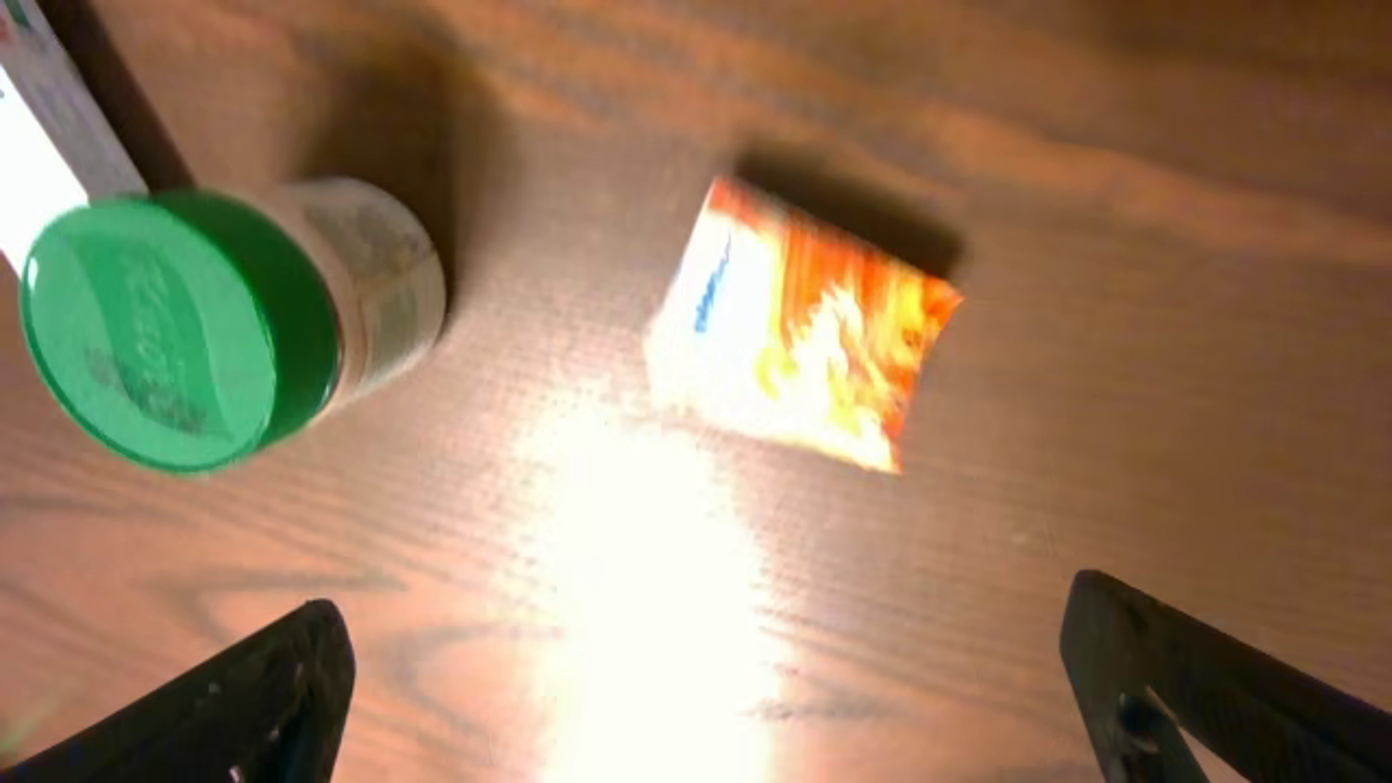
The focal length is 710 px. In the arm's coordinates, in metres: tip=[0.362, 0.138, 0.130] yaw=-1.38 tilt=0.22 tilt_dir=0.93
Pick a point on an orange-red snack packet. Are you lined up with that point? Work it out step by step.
Orange-red snack packet: at (799, 322)
Going straight down, the gripper lands at: (750, 405)
Gap right in the picture ~ 0.012 m
Gap up in the picture ~ 0.026 m
Picture right, in the arm's axes = (cos(yaw), sin(yaw)) = (cos(-1.38), sin(-1.38)) = (0.190, -0.982)
Picture up, in the arm's axes = (-sin(yaw), cos(yaw)) = (0.982, 0.190)
Move = gap right * picture right + gap up * picture up = 0.012 * (0.190, -0.982) + 0.026 * (0.982, 0.190) = (0.028, -0.007) m
Target = tip + move = (0.362, 0.138) + (0.028, -0.007) = (0.390, 0.131) m
Distance to move = sqrt(0.028**2 + (-0.007)**2) = 0.029 m
Lined up (within 0.02 m)? 0.029 >= 0.02, so no
